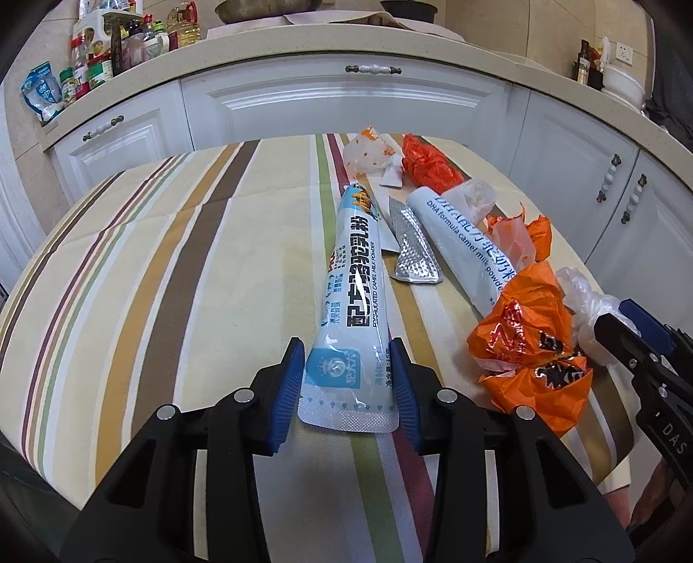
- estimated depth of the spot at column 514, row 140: 0.572 m.
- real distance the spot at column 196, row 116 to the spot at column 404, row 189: 0.467 m.
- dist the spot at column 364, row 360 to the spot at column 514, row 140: 0.781 m.
